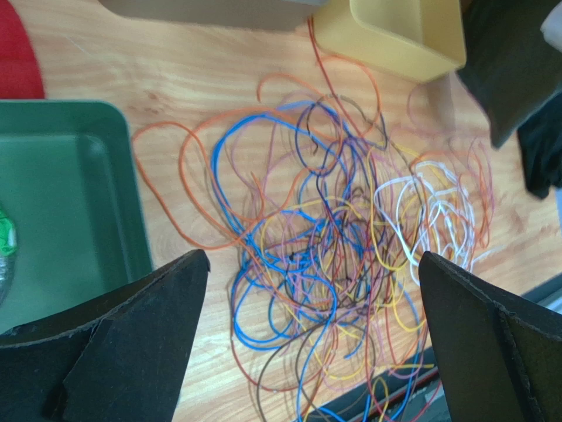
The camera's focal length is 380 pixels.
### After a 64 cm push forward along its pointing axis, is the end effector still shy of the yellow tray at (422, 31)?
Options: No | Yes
No

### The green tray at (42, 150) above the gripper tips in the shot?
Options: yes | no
yes

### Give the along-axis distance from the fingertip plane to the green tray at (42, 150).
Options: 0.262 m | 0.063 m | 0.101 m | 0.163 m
0.101 m

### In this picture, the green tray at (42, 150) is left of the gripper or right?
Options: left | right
left

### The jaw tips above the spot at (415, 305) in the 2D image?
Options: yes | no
yes

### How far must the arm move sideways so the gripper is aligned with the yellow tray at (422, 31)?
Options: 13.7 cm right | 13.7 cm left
13.7 cm right

